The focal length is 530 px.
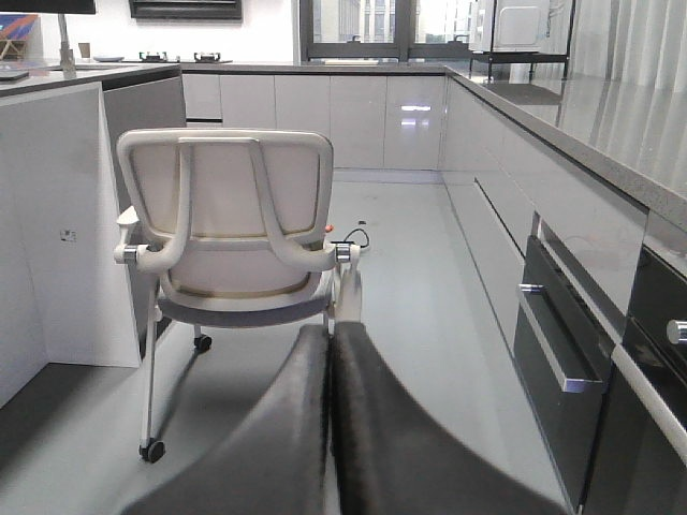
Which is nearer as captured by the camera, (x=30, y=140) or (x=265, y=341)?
(x=30, y=140)

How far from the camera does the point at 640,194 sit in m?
0.786

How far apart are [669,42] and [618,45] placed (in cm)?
41.8

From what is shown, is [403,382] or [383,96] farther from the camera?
[383,96]

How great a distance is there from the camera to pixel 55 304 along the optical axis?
167.3 centimetres

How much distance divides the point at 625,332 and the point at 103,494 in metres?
1.167

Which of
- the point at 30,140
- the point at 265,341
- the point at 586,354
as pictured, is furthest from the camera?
the point at 265,341

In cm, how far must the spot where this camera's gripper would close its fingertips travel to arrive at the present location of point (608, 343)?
93.3

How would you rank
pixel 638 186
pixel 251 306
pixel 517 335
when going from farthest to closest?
pixel 517 335 > pixel 251 306 > pixel 638 186

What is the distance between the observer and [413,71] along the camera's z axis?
3.532 meters

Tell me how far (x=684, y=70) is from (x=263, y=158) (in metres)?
1.617

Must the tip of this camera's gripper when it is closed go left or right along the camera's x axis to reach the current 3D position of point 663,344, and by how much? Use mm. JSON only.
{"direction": "right", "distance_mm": 453}

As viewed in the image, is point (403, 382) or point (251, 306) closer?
point (251, 306)

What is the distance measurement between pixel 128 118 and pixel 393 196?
2129 millimetres

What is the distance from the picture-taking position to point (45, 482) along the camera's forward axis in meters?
1.284

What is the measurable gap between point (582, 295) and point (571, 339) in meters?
0.119

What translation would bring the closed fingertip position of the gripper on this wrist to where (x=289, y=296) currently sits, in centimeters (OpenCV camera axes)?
(-9.6, 11.2, 109.7)

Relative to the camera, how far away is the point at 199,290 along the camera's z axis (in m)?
1.217

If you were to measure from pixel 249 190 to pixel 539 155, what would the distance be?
0.750 metres

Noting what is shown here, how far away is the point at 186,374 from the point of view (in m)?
1.682

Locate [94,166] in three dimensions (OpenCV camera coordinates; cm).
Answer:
(-65.8, -19.0, 148.6)

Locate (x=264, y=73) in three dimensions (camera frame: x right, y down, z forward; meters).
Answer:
(-0.454, -1.106, 3.632)

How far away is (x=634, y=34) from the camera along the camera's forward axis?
2.163 meters

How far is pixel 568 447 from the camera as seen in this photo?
1133 mm

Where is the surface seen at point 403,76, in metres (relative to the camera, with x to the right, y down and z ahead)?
(0.482, -1.060, 3.552)

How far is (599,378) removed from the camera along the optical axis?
0.946 meters

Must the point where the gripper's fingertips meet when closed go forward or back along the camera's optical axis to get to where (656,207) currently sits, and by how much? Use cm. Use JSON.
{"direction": "forward", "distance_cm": 61.9}
